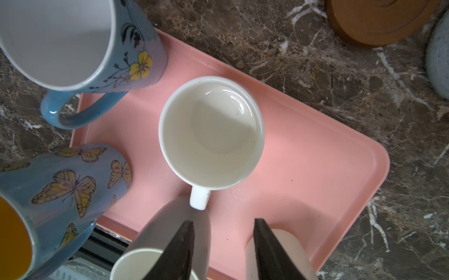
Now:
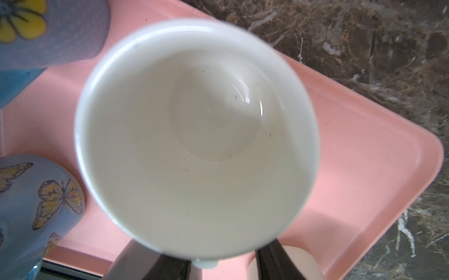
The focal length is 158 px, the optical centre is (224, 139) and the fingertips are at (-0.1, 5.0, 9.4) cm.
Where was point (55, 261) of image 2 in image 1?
[102, 226]
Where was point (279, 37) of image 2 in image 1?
[269, 76]
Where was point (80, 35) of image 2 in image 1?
[155, 74]
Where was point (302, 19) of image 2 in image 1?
[284, 65]
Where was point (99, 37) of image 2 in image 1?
[160, 73]
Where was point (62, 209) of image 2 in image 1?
[120, 180]
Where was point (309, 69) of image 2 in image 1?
[288, 96]
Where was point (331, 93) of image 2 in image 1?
[305, 112]
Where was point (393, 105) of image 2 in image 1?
[351, 122]
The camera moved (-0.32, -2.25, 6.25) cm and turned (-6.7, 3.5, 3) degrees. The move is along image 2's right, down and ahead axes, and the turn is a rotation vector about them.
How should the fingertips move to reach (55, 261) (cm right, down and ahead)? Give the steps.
Match in image 1: (102, 226)
Lens distortion: small
With the camera's turn undone = (102, 226) rotated by (6.7, -3.5, -3) degrees = (98, 213)
Parallax in y = 213 - 261 = -48 px
Pixels from centre = 213 - 139 = 74 px
Depth = (focal length * move down - pixels from centre * move ahead) / parallax = (158 * (-2.25) - 74 * 6.25) / (-48) = (-355.5 - 462.5) / (-48) = -818 / (-48) = 17.0 cm
Right of the camera ≈ -18.3 cm
Down from the camera ≈ 12.4 cm
Offset = (right, down, depth) - fingertips = (-18.3, 12.4, 17.0) - (-0.1, 5.0, 9.4) = (-18.2, 7.4, 7.6) cm
Between the fingers? no
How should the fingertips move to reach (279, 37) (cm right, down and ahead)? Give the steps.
Match in image 1: (269, 76)
Lens distortion: small
With the camera's turn undone = (269, 76) rotated by (6.7, -3.5, -3) degrees = (257, 52)
Parallax in x = 257 - 279 = -22 px
Pixels from centre = 257 - 224 = 33 px
Depth = (focal length * move right - pixels from centre * move ahead) / parallax = (158 * (-0.32) - 33 * 6.25) / (-22) = (-50.56 - 206.25) / (-22) = -256.81 / (-22) = 11.7 cm
Right of the camera ≈ 4.1 cm
Down from the camera ≈ -7.1 cm
Offset = (right, down, depth) - fingertips = (4.1, -7.1, 11.7) - (-0.1, 5.0, 9.4) = (4.2, -12.1, 2.3) cm
Between the fingers? no
